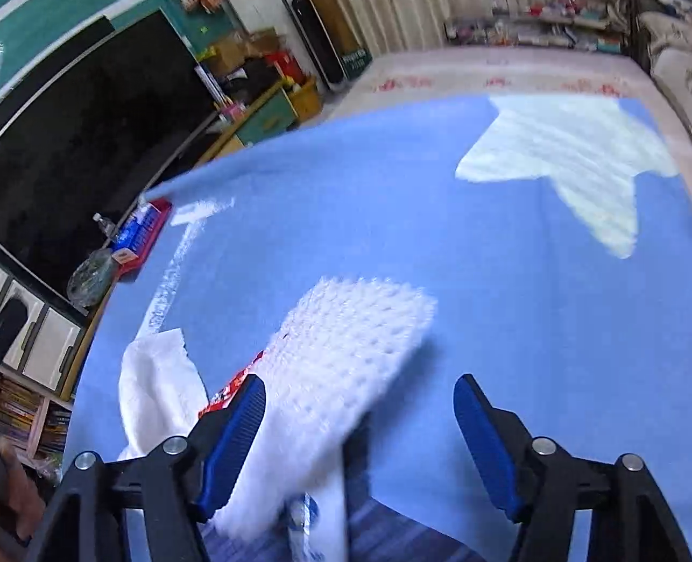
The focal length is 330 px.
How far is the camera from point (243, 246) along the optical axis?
0.958ft

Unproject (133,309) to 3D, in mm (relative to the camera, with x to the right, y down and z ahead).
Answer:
(-248, 30, 326)

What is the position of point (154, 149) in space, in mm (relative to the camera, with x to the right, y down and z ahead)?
(-1059, -738, 1503)

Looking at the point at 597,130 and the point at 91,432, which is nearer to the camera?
the point at 597,130

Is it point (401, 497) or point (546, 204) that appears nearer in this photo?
point (401, 497)

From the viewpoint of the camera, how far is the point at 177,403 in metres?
0.204

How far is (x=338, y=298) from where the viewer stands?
189mm

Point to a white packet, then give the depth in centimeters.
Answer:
[318,553], 11.1 centimeters

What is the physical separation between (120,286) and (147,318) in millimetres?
120

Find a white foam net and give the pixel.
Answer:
(340, 376)

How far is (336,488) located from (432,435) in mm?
56

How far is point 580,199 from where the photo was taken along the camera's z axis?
7.31 inches

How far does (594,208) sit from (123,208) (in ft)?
6.014

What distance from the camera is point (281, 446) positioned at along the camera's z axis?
136 mm

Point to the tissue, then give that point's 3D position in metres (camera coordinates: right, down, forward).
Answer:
[157,392], at (-0.140, 0.080, 0.205)

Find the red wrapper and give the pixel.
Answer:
[232,389]

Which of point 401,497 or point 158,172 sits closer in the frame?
point 401,497

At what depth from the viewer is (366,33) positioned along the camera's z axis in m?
2.133

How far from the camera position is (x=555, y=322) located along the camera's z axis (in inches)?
6.16

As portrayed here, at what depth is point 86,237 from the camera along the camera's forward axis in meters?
1.227

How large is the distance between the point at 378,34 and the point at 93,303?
2.653 meters
